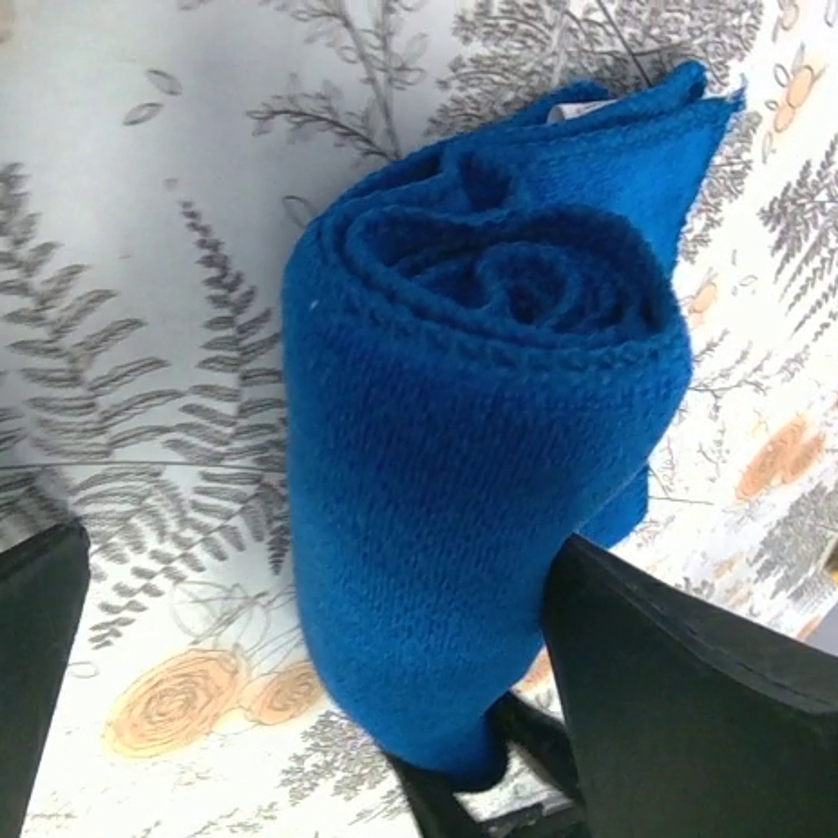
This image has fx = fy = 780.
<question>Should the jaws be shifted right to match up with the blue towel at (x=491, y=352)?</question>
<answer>Yes</answer>
